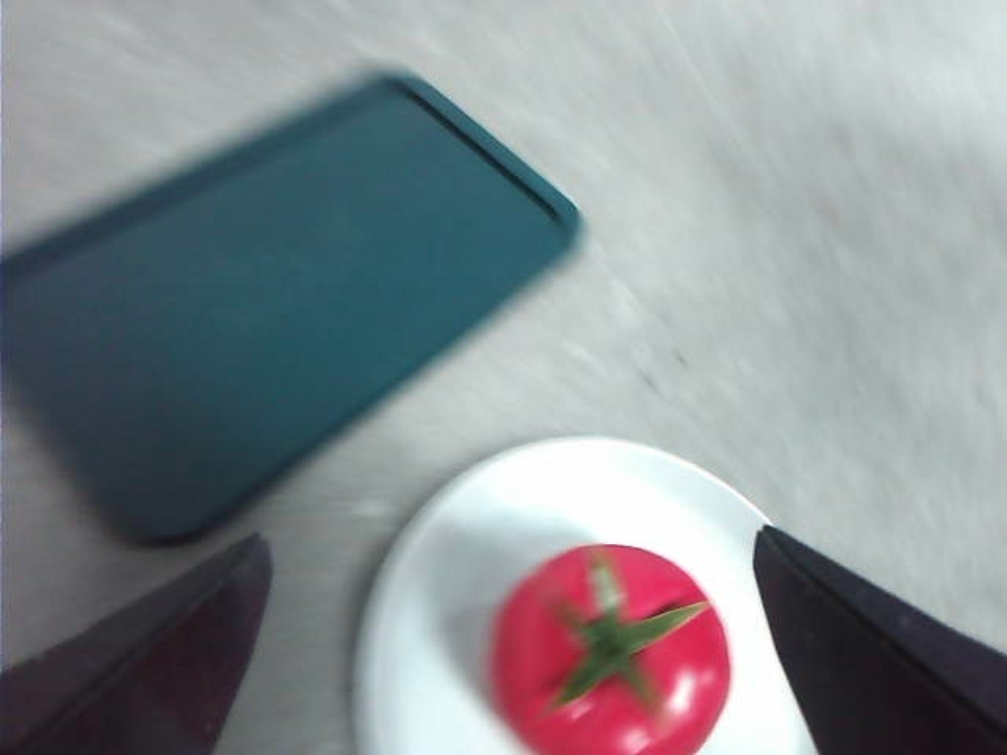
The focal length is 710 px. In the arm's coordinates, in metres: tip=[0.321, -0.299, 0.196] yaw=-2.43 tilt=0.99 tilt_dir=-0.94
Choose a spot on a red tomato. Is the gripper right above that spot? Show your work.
Red tomato: at (609, 661)
Spot straight below the gripper: (466, 733)
Error right in the image ≈ 0.041 m
Error up in the image ≈ 0.011 m
Image right, in the arm's axes = (cos(yaw), sin(yaw)) = (cos(-2.43), sin(-2.43)) = (-0.757, -0.653)
Image up, in the arm's axes = (-sin(yaw), cos(yaw)) = (0.653, -0.757)
Move = error right * image right + error up * image up = 0.041 * (-0.757, -0.653) + 0.011 * (0.653, -0.757) = (-0.024, -0.035) m
New position = tip + move = (0.321, -0.299) + (-0.024, -0.035) = (0.297, -0.334) m
Distance to move = sqrt((-0.024)^2 + (-0.035)^2) = 0.042 m
Lined up (within 0.02 m)? 0.042 >= 0.02, so no
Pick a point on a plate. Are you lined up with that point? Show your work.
Plate: at (543, 499)
Spot straight below the gripper: (466, 733)
Error right in the image ≈ 0.029 m
Error up in the image ≈ 0.089 m
Image right, in the arm's axes = (cos(yaw), sin(yaw)) = (cos(-2.43), sin(-2.43)) = (-0.757, -0.653)
Image up, in the arm's axes = (-sin(yaw), cos(yaw)) = (0.653, -0.757)
Move = error right * image right + error up * image up = 0.029 * (-0.757, -0.653) + 0.089 * (0.653, -0.757) = (0.036, -0.086) m
New position = tip + move = (0.321, -0.299) + (0.036, -0.086) = (0.357, -0.385) m
Distance to move = sqrt(0.036^2 + (-0.086)^2) = 0.093 m
Lined up (within 0.02 m)? 0.093 >= 0.02, so no
